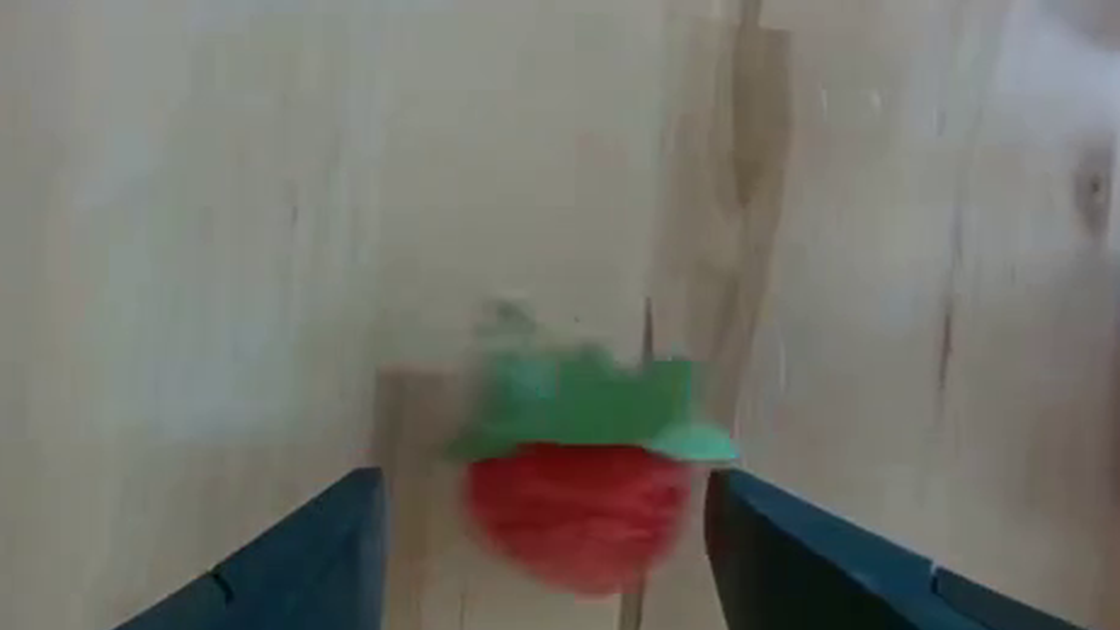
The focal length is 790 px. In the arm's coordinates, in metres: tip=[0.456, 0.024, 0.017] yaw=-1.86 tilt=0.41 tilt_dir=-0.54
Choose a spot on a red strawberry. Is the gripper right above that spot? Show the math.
Red strawberry: at (575, 490)
Where the gripper would land: (558, 493)
Error right in the image ≈ 0.003 m
Error up in the image ≈ 0.001 m
Image right, in the arm's axes = (cos(yaw), sin(yaw)) = (cos(-1.86), sin(-1.86)) = (-0.285, -0.958)
Image up, in the arm's axes = (-sin(yaw), cos(yaw)) = (0.958, -0.285)
Move = error right * image right + error up * image up = 0.003 * (-0.285, -0.958) + 0.001 * (0.958, -0.285) = (0.000, -0.003) m
Goal = tip + move = (0.456, 0.024) + (0.000, -0.003) = (0.456, 0.021) m
Distance to move = sqrt(0.000^2 + (-0.003)^2) = 0.003 m
Lined up (within 0.02 m)? 0.003 < 0.02, so yes
